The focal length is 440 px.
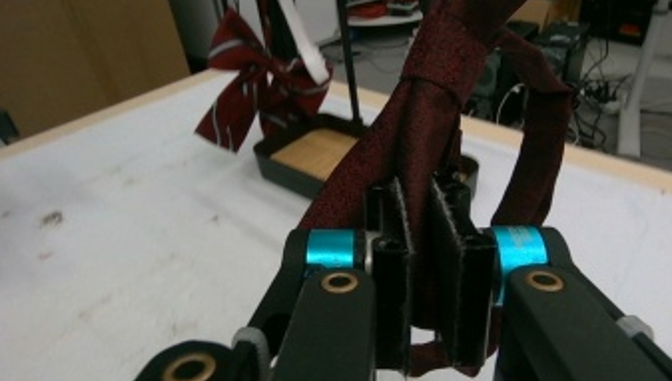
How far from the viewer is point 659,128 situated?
1.61m

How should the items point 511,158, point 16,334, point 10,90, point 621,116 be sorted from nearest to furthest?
point 16,334 < point 511,158 < point 621,116 < point 10,90

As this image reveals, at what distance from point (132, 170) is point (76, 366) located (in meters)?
0.24

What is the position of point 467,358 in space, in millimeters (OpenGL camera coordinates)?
(24, -30, -76)

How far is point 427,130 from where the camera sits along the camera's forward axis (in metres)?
0.09

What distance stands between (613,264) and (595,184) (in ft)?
0.32

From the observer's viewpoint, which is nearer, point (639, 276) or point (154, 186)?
point (639, 276)

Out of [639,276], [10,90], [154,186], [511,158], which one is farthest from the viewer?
[10,90]

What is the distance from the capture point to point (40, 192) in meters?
0.46

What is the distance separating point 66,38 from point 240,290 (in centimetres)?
184.5

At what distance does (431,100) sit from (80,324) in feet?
1.02

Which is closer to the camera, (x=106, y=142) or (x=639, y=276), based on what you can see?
(x=639, y=276)

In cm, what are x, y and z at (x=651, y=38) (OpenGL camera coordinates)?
(110.6, 53.3, -143.7)

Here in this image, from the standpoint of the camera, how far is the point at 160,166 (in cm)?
47.1

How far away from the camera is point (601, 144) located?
60.92 inches

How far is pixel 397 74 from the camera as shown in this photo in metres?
2.30

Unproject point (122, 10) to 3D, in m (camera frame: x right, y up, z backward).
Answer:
(-0.864, 0.731, -1.836)

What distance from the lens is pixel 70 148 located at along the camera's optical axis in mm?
530

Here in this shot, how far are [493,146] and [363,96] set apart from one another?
0.684ft

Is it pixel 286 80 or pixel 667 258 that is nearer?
pixel 667 258

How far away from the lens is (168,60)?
2.04 m

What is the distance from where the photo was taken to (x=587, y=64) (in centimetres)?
213.7

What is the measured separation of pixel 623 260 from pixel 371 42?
2.68m
